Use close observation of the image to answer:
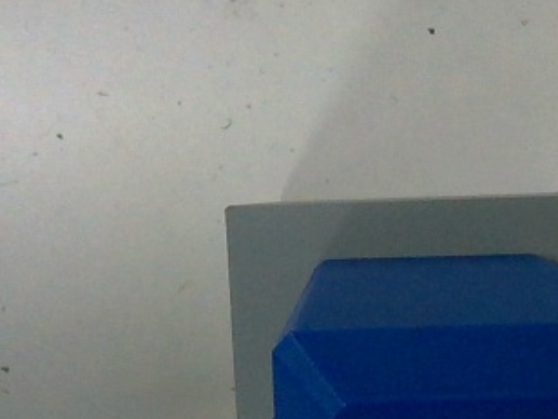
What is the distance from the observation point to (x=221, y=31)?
8.92 inches

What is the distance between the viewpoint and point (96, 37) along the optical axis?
231 millimetres

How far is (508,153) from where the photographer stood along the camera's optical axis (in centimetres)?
21.7

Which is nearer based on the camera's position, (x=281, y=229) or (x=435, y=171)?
(x=281, y=229)

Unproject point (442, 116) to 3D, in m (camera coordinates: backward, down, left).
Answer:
(-0.219, -0.028, -0.050)

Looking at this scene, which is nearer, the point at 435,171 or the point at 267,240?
the point at 267,240

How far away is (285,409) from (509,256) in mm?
75

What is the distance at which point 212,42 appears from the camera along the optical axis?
22.7cm

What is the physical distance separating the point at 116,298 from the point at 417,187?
3.92 inches

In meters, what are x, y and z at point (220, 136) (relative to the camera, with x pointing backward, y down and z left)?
(-0.227, -0.022, 0.017)

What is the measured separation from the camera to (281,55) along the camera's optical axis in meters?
0.225

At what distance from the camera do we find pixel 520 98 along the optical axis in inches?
8.53

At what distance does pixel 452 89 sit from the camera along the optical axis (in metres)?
0.219

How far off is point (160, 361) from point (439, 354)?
0.566 feet

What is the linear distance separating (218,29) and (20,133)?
6.8cm

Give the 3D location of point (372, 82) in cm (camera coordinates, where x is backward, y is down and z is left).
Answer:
(-22.2, -3.9, -2.9)

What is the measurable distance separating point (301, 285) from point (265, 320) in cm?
1.0

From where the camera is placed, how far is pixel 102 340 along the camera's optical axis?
0.763 feet

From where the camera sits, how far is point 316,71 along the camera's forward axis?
22.4 centimetres

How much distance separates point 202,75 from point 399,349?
16.9cm
